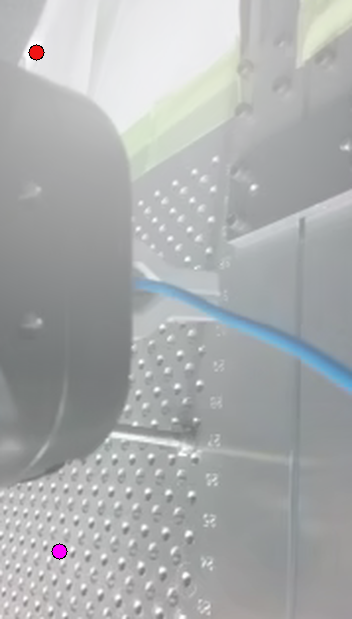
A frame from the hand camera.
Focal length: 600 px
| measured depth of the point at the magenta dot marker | 40.7 cm |
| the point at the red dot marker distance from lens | 81.8 cm |
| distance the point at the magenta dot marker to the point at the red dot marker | 66.3 cm |
